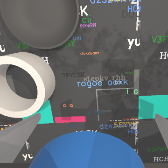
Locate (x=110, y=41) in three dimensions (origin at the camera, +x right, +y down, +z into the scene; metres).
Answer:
(0.045, -0.072, 0.249)

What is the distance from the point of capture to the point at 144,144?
0.996ft

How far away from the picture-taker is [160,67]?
24.9 centimetres

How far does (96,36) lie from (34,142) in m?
0.250

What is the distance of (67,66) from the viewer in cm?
27.4

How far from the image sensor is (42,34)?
257 millimetres

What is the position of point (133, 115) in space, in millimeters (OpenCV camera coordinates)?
(97, 62, 286)

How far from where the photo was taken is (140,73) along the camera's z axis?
25.8 cm

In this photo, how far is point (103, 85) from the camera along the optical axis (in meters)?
0.276

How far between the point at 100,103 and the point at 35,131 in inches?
5.77

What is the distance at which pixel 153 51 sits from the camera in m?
0.243

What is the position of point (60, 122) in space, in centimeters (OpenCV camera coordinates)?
(-4.5, 7.6, 31.3)

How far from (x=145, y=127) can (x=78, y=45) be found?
20.5 cm

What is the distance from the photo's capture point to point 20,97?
11.94 inches

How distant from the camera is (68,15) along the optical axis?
0.241 m
